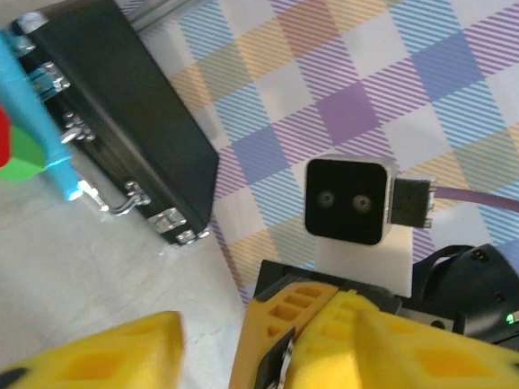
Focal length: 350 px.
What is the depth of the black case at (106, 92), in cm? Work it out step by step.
Actual size ≈ 29.4 cm
Edge pixels: (48, 6), (203, 236)
Apparent size = sqrt((203 - 48)^2 + (236 - 6)^2) = 277 px
Distance = focal length * actual size / apparent size = 350 * 29.4 / 277 = 37.1 cm
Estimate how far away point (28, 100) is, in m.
0.306
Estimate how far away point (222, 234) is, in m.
0.697
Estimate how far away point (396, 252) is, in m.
0.175
